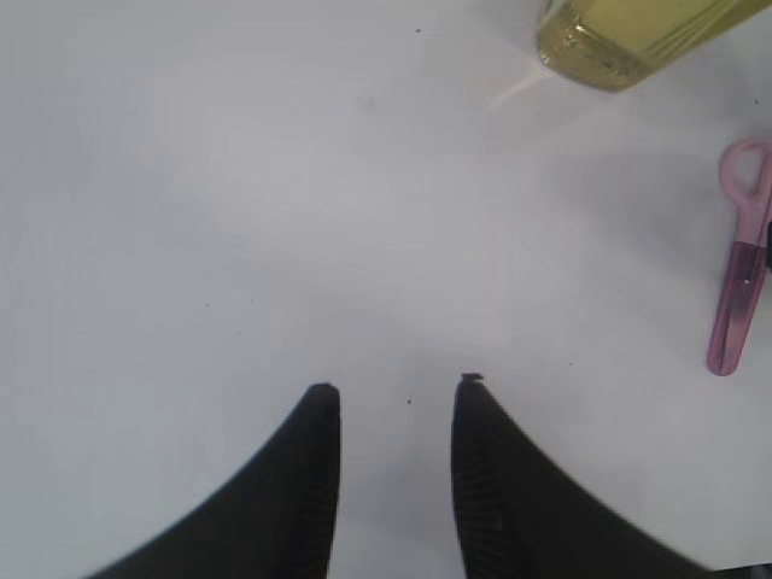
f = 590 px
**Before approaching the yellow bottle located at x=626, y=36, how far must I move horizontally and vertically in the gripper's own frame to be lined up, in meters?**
Right by 0.100 meters and up by 0.074 meters.

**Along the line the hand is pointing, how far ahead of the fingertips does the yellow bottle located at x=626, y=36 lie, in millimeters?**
Approx. 177 millimeters.

